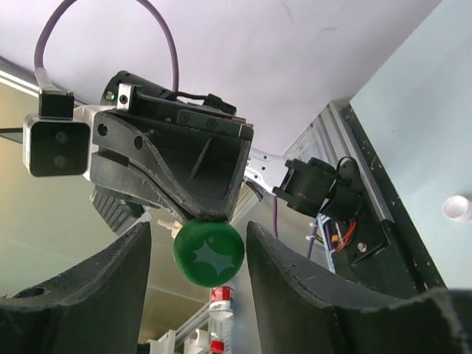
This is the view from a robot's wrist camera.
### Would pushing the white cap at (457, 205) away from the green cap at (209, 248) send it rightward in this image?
yes

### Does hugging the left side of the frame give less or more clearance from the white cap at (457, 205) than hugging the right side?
more

